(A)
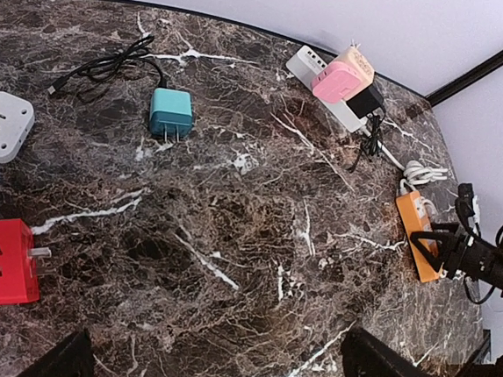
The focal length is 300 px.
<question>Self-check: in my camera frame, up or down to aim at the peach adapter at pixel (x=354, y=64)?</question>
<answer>Up, in its own frame.</answer>
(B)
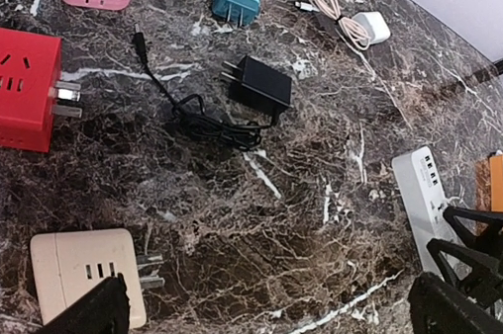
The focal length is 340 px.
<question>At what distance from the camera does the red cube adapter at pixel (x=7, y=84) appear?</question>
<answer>Somewhere near 14.9 cm.</answer>
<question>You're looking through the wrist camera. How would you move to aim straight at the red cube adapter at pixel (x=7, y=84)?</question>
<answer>About 14.5 cm to the left and 4.4 cm up.</answer>
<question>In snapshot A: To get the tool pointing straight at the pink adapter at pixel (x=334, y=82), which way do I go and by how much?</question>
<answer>It needs 16.0 cm to the right and 7.3 cm up.</answer>
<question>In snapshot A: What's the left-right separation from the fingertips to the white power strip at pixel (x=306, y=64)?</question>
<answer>Approximately 13.7 cm to the right.</answer>
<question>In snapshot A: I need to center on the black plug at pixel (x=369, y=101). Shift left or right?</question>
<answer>Easy: right.</answer>
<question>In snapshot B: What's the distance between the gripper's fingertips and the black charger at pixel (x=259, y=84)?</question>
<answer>Around 20.7 cm, I'd say.</answer>
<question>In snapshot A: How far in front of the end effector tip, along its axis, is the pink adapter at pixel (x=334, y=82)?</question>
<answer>34.3 cm.</answer>
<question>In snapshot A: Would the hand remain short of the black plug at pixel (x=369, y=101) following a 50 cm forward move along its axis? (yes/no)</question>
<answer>No</answer>
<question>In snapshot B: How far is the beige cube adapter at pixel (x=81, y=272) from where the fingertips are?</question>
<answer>Approximately 11.2 cm.</answer>
